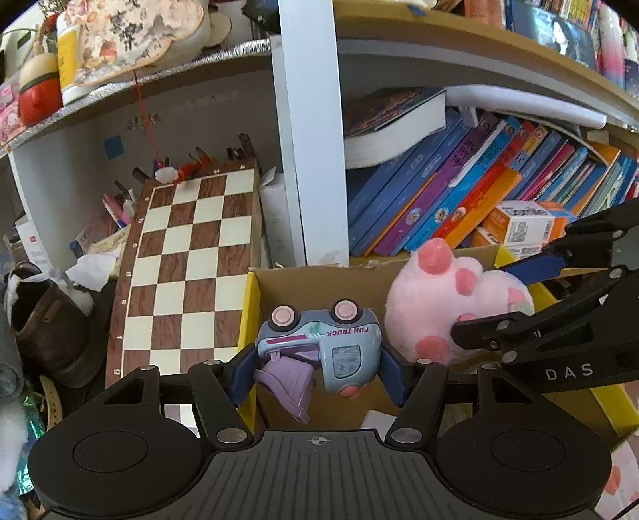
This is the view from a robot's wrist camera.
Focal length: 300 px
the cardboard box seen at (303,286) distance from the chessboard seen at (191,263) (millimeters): 105
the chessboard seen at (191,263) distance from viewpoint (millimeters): 256
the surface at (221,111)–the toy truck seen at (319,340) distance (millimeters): 477
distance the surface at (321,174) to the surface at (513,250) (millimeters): 268
